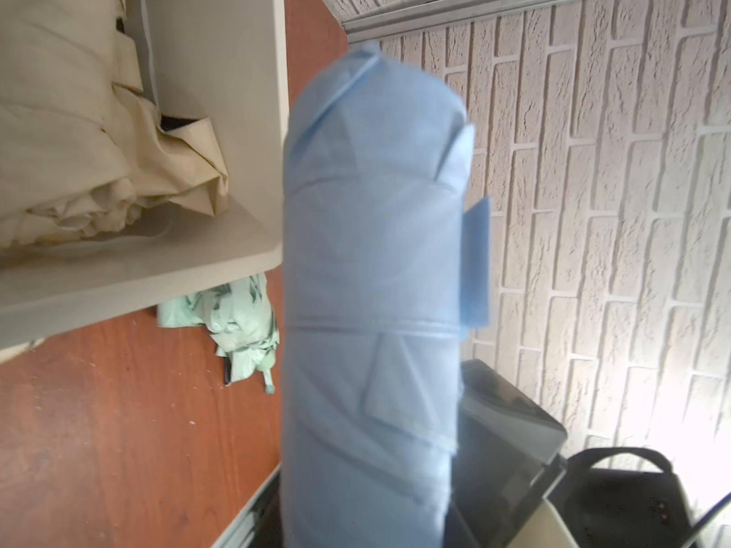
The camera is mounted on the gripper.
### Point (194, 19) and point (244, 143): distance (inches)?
3.3 inches

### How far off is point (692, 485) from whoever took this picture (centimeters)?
57.2 centimeters

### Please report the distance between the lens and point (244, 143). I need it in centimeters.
21.8 centimeters

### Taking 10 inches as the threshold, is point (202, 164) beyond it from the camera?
nope

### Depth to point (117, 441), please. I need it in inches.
10.0 inches

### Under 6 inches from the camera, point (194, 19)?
nope

